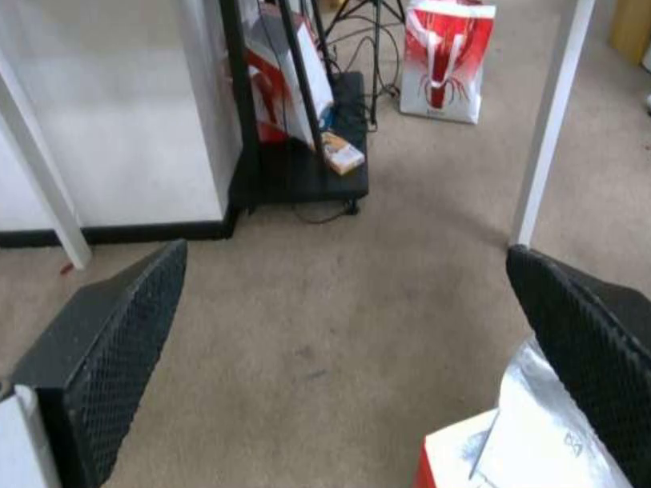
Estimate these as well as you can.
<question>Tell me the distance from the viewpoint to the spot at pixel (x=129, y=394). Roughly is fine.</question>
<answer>3 inches</answer>
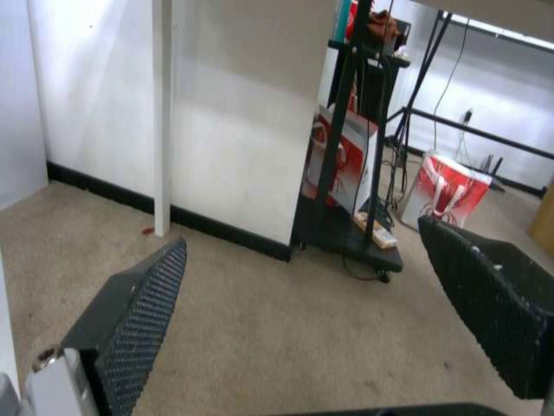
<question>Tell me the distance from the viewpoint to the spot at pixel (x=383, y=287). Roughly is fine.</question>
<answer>40 inches</answer>
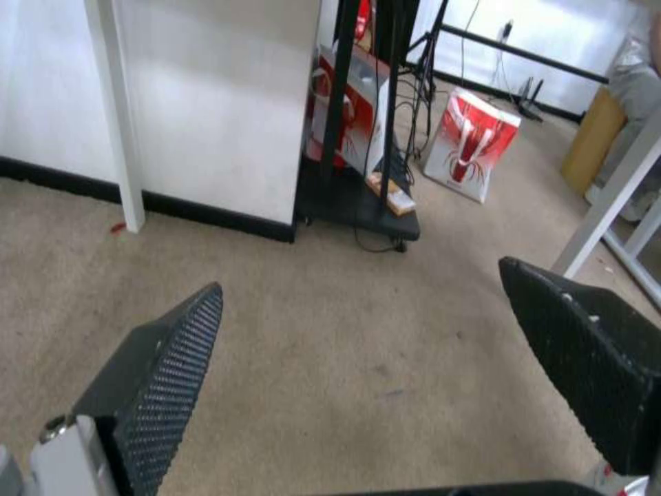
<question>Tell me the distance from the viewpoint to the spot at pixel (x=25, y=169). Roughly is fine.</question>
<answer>36 inches</answer>
